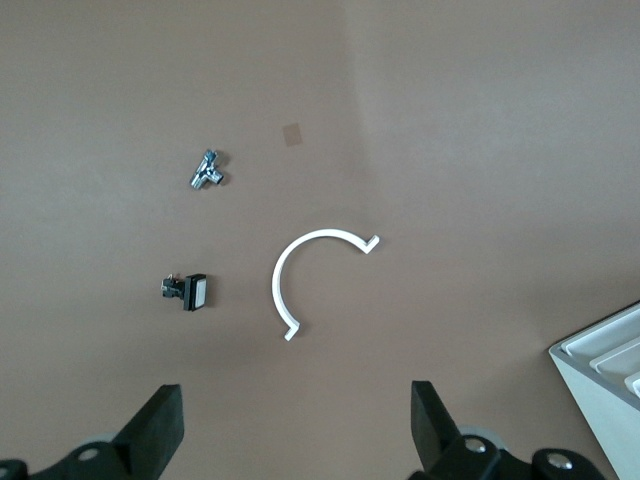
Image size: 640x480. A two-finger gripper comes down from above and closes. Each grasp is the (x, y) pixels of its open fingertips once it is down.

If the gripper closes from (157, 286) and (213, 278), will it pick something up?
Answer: Yes

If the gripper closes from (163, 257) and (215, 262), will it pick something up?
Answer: No

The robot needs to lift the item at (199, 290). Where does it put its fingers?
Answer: [[185, 313], [192, 263]]

